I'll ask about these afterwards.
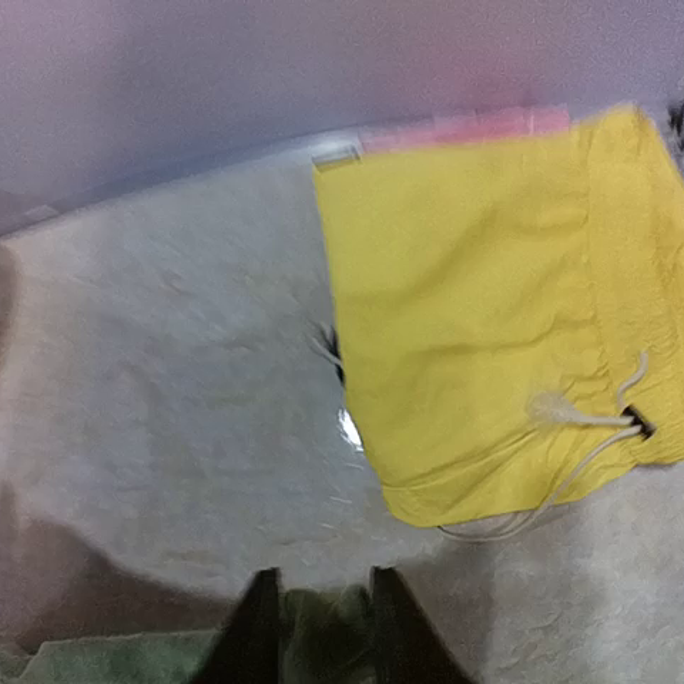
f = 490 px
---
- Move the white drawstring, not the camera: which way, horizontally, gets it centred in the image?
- Left
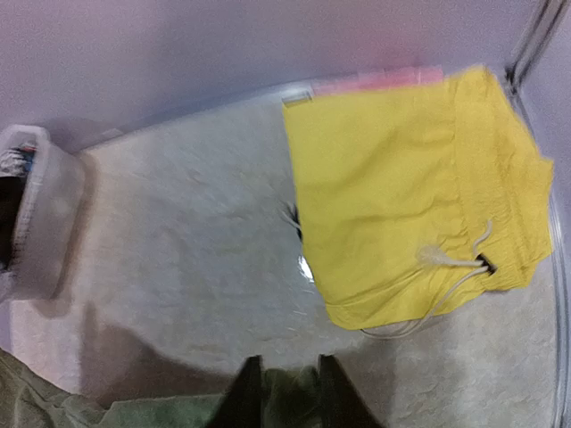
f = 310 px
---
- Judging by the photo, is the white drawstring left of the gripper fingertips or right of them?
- Right
